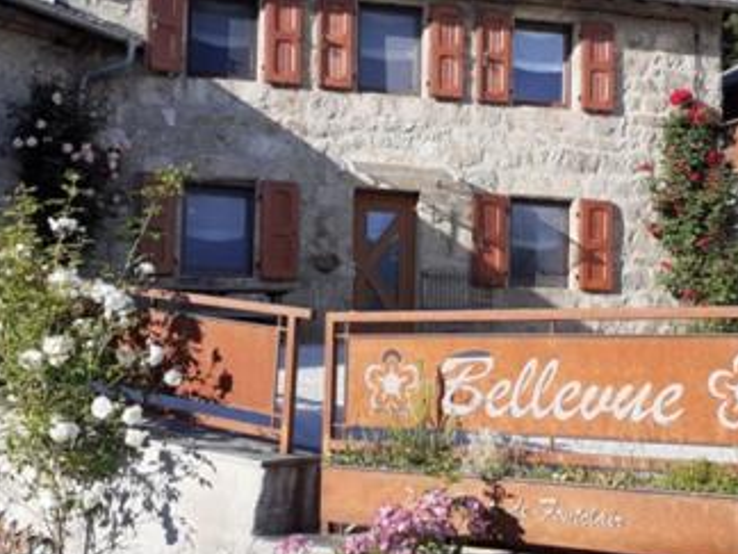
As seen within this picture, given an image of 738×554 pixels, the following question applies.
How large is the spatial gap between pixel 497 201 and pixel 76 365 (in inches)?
399

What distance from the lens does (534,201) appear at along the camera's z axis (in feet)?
48.5

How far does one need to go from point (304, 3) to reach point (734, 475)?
11201mm

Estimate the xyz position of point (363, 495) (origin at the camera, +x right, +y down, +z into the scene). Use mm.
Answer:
(-21, 870, 4531)

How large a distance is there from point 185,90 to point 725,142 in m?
7.15

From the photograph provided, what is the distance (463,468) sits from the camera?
4332 millimetres

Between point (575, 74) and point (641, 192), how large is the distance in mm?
1794

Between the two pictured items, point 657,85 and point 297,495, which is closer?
point 297,495

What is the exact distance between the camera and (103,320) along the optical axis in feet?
16.1

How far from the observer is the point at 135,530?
4.77m

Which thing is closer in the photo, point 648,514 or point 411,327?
point 648,514

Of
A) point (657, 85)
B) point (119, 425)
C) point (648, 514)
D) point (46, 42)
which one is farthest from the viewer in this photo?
point (657, 85)

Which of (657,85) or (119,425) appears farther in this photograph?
(657,85)

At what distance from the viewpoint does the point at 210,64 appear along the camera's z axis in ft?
45.8

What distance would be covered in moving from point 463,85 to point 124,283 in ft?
32.4

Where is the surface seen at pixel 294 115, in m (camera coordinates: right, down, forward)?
(-0.90, -1.97, 14.00)

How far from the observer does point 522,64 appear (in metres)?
14.9

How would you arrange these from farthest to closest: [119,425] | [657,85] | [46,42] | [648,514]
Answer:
[657,85] → [46,42] → [119,425] → [648,514]

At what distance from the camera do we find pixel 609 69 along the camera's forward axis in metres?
14.8

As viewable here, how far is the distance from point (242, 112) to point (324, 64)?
47.0 inches

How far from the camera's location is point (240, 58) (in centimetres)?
1411

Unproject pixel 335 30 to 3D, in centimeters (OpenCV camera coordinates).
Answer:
(-40, -303, 1413)

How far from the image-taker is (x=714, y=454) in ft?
14.0
